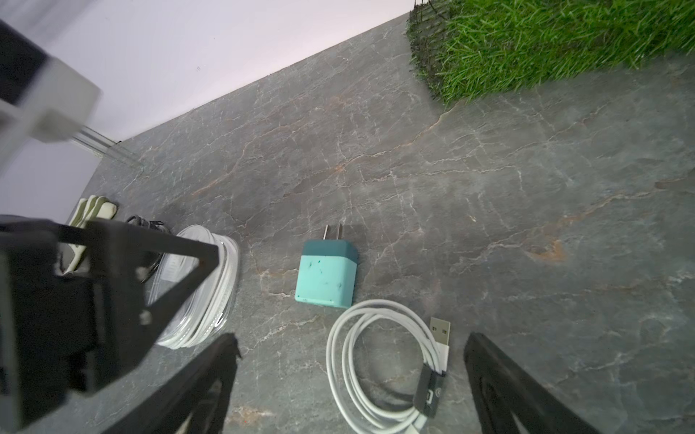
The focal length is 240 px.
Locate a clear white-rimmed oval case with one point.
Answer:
(213, 298)

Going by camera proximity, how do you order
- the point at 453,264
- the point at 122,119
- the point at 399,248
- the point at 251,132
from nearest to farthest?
the point at 453,264 < the point at 399,248 < the point at 251,132 < the point at 122,119

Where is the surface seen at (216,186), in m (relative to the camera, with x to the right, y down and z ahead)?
(-0.181, -0.031, 0.331)

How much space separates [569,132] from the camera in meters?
0.175

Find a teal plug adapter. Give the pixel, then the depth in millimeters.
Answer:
(326, 276), 179 millimeters

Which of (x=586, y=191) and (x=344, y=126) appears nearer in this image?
(x=586, y=191)

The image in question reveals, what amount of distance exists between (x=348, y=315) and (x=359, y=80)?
25.2cm

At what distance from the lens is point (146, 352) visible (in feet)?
0.381

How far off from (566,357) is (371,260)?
125mm

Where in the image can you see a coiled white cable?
[387,361]

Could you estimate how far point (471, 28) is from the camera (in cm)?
18.7

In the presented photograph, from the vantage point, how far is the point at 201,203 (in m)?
0.330

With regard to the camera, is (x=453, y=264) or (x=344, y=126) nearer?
(x=453, y=264)

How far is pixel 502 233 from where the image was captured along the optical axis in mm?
168

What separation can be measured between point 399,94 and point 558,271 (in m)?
0.201

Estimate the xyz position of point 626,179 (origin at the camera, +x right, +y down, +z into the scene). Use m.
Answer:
(0.173, -0.018, 0.151)

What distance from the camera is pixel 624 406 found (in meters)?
0.117

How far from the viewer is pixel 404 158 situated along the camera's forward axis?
0.225 m

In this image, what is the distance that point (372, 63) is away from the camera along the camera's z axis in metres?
0.299

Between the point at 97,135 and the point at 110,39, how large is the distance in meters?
0.305
